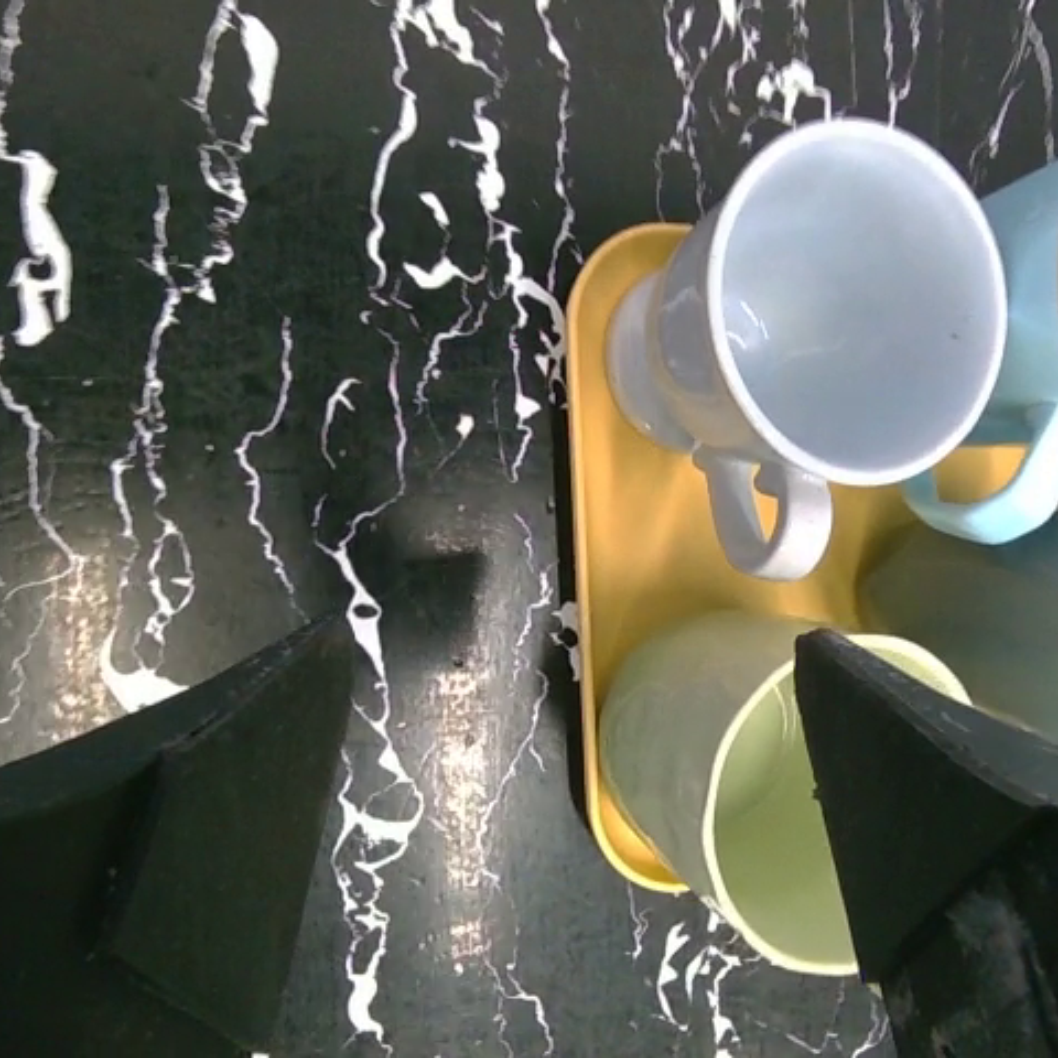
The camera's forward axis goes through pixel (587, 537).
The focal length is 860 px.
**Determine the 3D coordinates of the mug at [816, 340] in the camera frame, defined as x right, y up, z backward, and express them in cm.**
(7.0, 6.0, -26.0)

